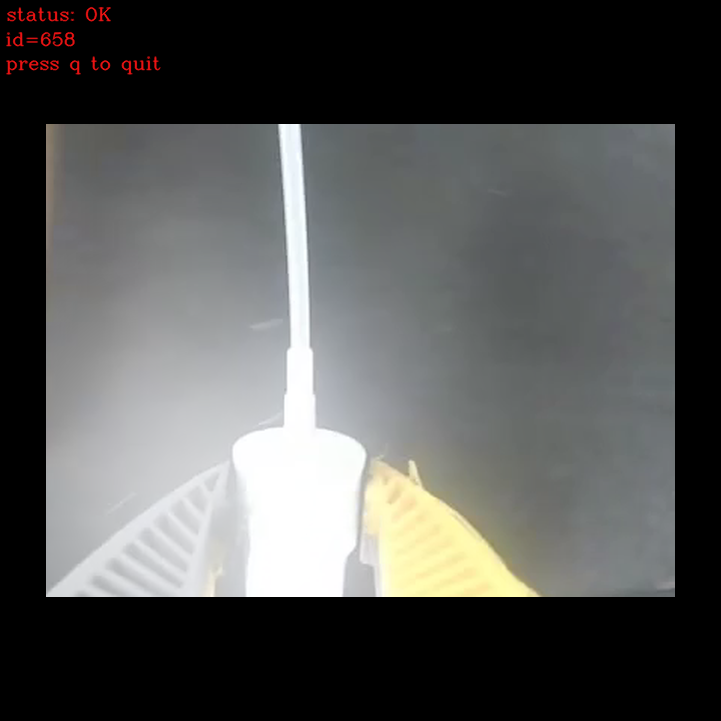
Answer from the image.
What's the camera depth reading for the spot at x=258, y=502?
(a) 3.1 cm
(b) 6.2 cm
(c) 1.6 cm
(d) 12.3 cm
(d)
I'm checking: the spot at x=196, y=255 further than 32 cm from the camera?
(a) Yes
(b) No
(b)
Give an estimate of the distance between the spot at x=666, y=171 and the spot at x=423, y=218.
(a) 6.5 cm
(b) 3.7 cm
(a)
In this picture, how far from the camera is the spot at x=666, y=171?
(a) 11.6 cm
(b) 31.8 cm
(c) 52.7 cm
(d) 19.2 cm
(d)
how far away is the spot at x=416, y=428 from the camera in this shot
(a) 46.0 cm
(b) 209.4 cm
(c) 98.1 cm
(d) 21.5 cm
(d)
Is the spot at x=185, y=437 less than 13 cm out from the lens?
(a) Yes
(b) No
(b)
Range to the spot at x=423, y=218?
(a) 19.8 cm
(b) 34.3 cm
(a)
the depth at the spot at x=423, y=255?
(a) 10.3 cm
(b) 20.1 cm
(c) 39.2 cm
(b)
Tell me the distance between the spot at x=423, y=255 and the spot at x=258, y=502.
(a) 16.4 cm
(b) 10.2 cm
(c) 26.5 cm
(b)
